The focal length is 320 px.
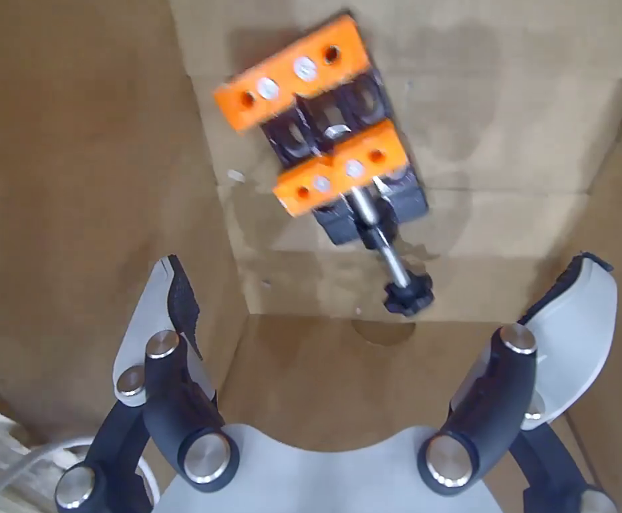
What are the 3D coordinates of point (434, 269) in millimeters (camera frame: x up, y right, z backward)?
(-13, 86, -223)

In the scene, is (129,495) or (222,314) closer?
(129,495)

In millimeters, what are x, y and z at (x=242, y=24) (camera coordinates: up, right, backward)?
(105, -32, -140)

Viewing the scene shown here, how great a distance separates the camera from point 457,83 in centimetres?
14.6

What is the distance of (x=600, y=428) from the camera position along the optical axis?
173 millimetres

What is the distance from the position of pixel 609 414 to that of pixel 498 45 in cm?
20.5

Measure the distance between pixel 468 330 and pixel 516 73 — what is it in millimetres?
171

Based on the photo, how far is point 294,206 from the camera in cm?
14.9

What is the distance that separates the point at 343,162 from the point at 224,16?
0.089m

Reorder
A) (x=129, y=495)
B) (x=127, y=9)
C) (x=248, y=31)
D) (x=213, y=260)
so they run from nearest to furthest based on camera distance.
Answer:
(x=129, y=495)
(x=127, y=9)
(x=248, y=31)
(x=213, y=260)

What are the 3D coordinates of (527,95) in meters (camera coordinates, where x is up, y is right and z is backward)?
(0.078, 0.107, -0.144)

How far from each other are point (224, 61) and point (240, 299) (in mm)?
164

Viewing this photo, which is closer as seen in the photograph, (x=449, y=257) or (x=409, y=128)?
(x=409, y=128)

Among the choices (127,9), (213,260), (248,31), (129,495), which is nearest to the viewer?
(129,495)

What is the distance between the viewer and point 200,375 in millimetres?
86

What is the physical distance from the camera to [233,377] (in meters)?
0.235

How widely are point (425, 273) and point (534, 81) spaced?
0.440 feet

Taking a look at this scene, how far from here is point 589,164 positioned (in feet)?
0.526

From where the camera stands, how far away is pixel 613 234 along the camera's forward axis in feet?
0.539

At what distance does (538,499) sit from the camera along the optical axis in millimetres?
70

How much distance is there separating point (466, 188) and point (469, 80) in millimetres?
62

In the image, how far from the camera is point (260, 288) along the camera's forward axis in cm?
25.4
